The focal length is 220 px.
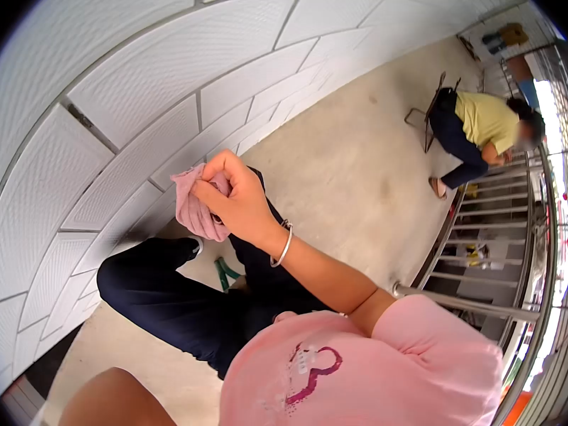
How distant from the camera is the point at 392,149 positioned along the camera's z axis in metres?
1.179

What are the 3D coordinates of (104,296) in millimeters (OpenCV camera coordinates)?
(-369, 161, 309)

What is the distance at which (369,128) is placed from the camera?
1.120m

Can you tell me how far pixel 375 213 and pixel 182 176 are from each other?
3.430 ft

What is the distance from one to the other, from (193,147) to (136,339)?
807mm

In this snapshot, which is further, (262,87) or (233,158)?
(262,87)

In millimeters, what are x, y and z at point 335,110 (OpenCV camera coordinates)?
(273, -556, 1063)

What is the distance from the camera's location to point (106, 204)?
27.8 centimetres

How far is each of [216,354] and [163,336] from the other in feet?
0.421

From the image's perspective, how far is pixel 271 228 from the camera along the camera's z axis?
0.261 m

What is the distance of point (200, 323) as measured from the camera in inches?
15.66

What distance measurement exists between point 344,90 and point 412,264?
1.126m

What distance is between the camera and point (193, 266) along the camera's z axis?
78.9 centimetres

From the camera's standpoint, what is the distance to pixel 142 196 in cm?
38.6

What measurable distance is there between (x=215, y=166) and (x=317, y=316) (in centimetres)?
31.0

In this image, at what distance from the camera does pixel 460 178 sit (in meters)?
1.074

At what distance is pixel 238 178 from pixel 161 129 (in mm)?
157

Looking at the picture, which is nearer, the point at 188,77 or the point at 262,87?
the point at 188,77

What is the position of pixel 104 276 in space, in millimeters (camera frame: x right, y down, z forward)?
(-383, 126, 332)

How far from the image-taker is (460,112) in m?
0.827
